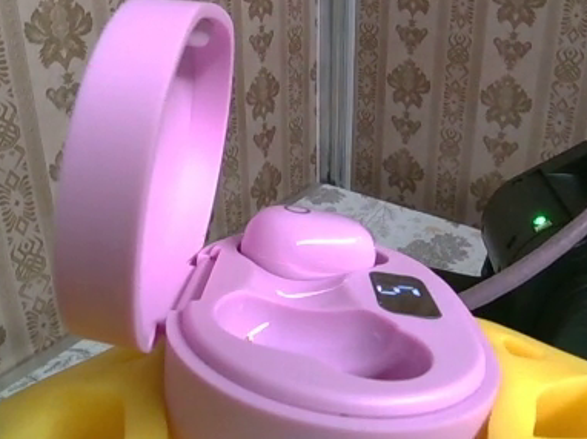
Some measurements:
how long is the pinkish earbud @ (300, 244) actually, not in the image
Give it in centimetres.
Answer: About 2.0 cm, I think.
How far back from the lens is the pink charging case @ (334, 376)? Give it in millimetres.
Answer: Roughly 58 mm from the viewpoint.
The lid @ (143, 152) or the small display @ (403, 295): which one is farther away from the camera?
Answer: The small display is the farther one.
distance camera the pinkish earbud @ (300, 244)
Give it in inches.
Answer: That's 3.4 in.
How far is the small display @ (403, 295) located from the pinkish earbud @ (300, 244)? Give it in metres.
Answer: They're about 0.016 m apart.
